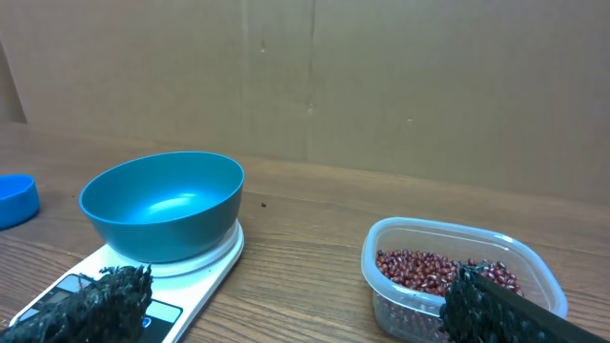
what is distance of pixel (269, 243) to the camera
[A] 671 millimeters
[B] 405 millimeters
B

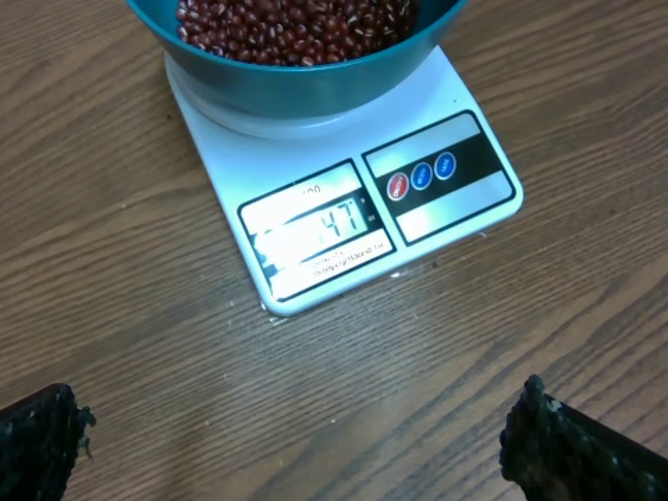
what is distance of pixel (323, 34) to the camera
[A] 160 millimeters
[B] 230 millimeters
B

